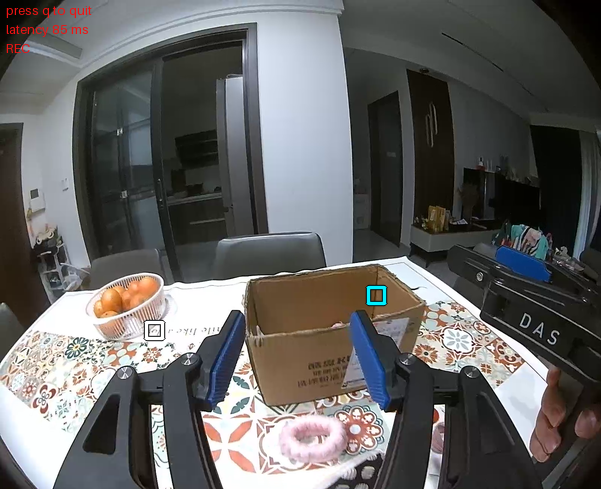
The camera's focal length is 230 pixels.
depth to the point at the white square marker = 46.5 cm
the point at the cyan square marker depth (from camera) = 41.2 cm
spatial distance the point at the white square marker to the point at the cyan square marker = 50.9 cm
